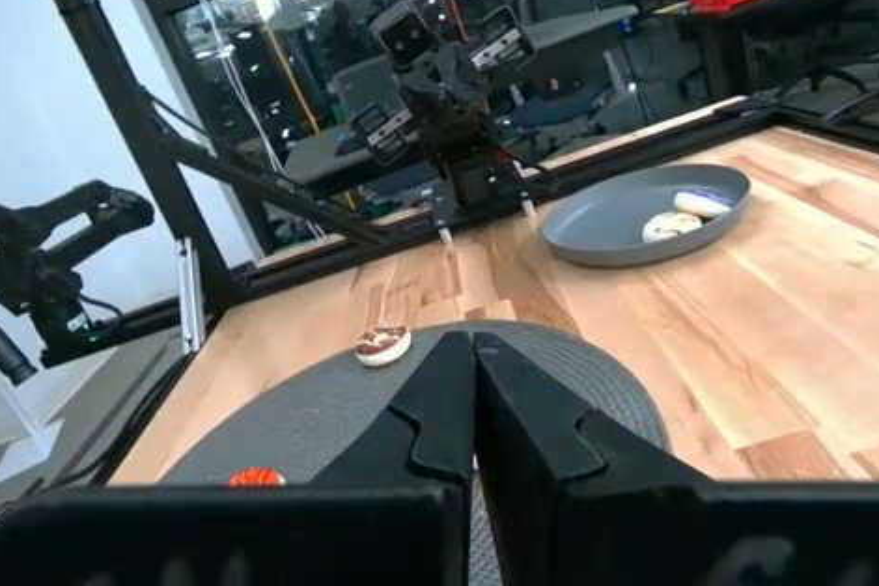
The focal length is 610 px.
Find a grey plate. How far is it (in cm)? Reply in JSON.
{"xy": [598, 221], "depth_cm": 62.3}
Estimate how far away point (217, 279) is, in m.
0.787
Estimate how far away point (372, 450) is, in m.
0.063
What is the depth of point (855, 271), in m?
0.403
